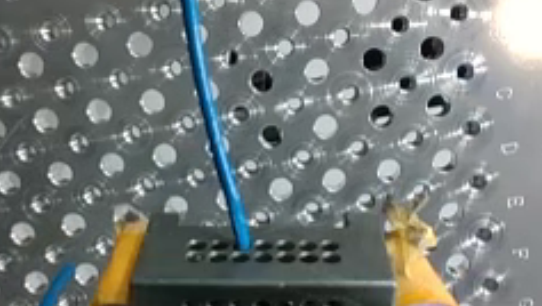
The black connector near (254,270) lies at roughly 11.1 cm from the camera.
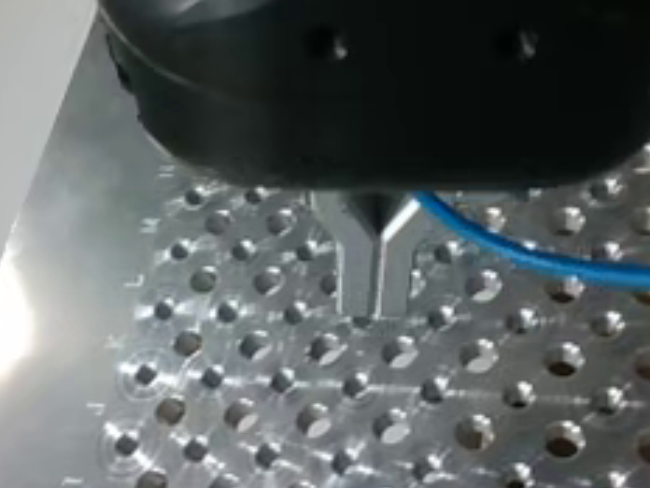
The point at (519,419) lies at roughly 20.3 cm from the camera.
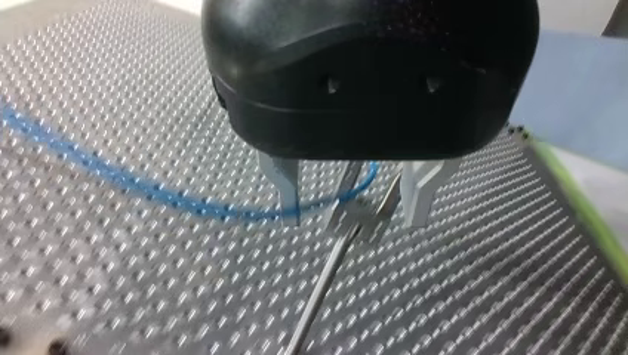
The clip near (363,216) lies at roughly 22.0 cm from the camera.
